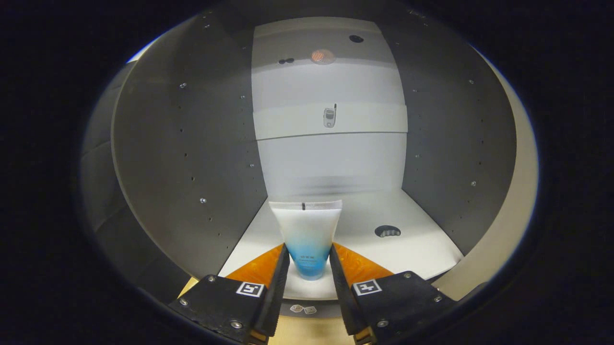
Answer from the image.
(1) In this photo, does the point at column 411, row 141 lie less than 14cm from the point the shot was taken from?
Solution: no
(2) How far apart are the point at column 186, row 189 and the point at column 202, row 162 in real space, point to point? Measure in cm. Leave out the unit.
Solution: 4.8
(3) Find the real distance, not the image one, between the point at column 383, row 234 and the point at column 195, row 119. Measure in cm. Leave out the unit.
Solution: 32.4
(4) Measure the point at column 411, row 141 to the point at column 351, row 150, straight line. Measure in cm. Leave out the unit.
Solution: 13.5
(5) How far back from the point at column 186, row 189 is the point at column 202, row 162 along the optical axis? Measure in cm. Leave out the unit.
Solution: 2.9
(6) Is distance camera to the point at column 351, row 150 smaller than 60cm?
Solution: yes
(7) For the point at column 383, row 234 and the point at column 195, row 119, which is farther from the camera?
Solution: point at column 383, row 234
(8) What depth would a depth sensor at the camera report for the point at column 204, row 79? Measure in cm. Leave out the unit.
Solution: 13.5
